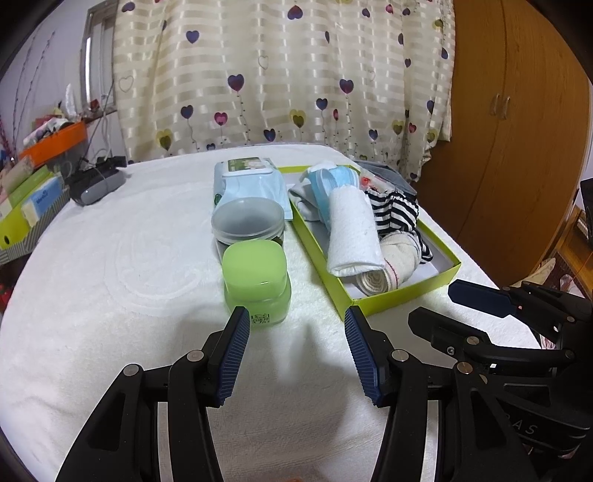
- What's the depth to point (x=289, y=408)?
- Close to 13.5 cm.
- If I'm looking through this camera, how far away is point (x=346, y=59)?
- Close to 63.3 cm.
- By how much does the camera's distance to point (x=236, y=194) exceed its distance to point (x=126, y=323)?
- 7.6 cm.
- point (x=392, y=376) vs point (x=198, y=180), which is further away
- Point (x=198, y=180) lies farther out.
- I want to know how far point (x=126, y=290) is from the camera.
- 19.8 cm, roughly.
